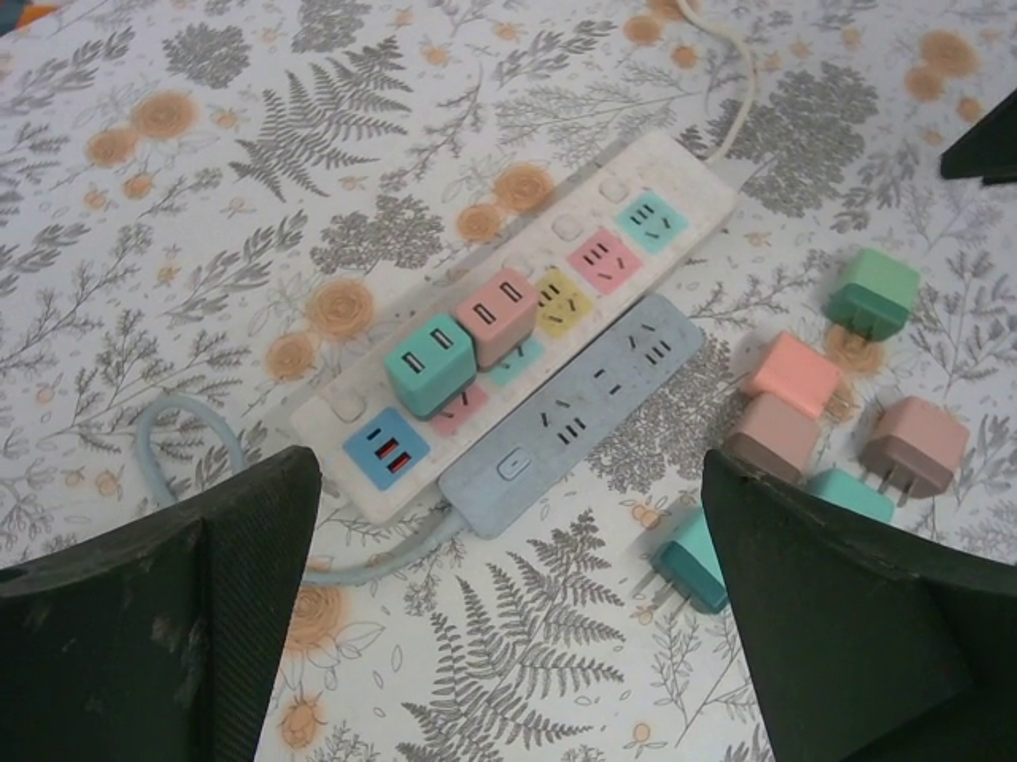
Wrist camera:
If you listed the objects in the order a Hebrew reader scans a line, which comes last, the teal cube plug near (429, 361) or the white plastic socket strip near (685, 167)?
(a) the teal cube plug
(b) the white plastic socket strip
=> a
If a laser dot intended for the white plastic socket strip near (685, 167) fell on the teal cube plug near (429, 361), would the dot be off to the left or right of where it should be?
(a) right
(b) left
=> b
